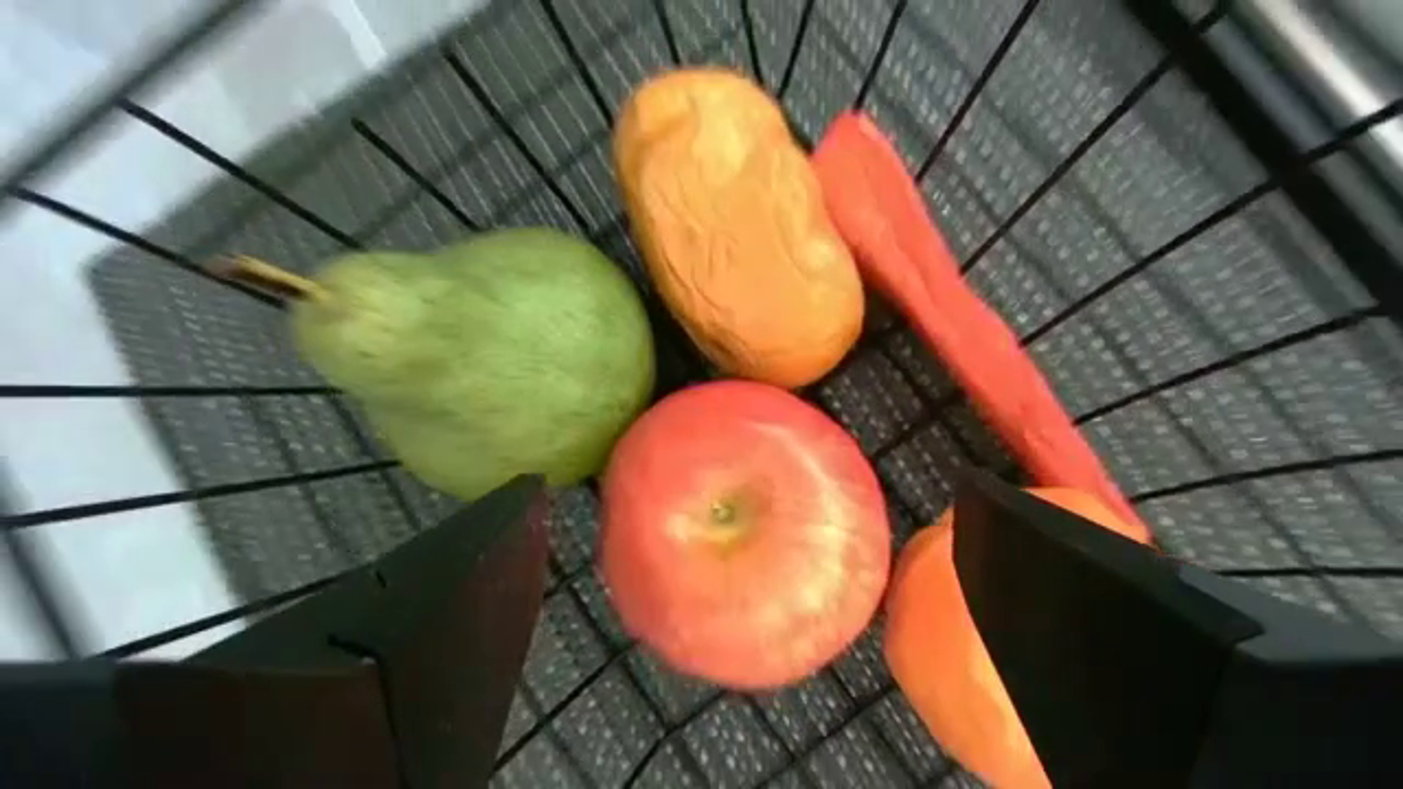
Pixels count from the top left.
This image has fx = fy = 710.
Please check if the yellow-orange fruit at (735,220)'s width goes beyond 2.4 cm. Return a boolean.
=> true
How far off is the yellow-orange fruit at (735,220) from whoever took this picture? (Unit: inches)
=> ~6.8 in
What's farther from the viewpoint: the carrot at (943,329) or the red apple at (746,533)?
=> the carrot
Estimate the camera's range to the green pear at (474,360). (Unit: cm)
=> ~15.9 cm
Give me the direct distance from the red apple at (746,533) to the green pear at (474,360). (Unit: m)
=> ~0.072 m
